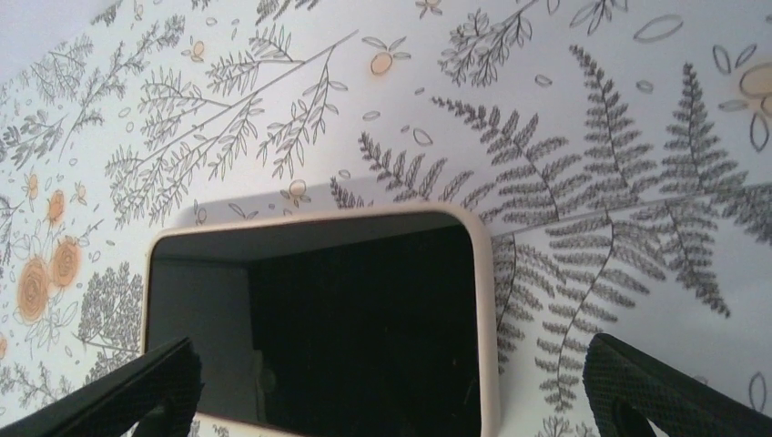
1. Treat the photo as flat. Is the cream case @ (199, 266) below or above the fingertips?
The cream case @ (199, 266) appears above the fingertips in the photo.
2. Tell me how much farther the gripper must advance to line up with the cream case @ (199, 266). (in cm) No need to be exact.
6 cm along the approach axis.
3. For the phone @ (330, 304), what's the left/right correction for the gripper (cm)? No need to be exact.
About 2 cm left, I think.
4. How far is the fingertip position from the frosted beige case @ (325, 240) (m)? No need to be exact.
Approximately 0.05 m.
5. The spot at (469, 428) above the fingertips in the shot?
No.
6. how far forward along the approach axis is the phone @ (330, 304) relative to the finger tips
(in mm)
The phone @ (330, 304) is 31 mm ahead.
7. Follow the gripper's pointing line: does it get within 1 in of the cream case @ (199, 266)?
No
